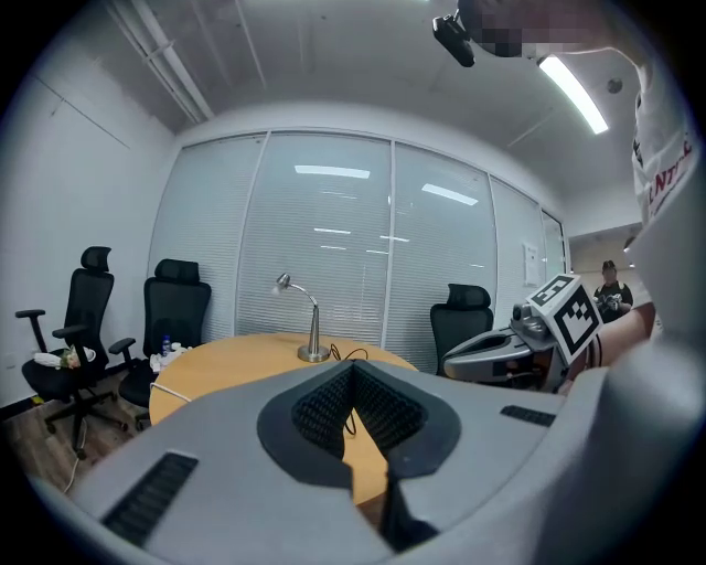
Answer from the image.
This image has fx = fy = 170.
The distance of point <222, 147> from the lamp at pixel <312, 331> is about 1.86 m.
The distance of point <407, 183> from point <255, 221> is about 1.22 m.
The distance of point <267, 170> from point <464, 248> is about 1.75 m.
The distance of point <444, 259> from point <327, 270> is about 0.91 m.
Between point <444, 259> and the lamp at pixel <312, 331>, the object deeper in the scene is point <444, 259>.
